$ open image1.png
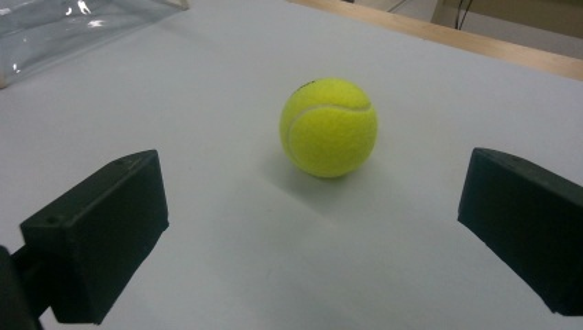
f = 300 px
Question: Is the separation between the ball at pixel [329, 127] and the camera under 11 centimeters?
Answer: Nope

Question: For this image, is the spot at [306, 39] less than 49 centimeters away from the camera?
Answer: Yep

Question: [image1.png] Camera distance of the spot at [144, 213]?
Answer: 7.6 centimeters

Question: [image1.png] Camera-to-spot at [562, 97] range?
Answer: 28.0 centimeters

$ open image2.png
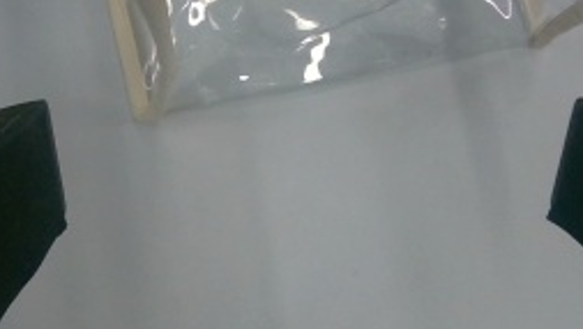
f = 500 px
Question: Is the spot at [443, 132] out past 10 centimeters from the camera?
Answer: Yep

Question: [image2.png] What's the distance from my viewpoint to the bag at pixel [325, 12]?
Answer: 29.4 centimeters

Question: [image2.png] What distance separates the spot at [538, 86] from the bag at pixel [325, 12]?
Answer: 13.6 centimeters

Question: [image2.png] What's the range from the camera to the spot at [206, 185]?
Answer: 27.6 centimeters

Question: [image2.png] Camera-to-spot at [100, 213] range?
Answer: 26.8 centimeters

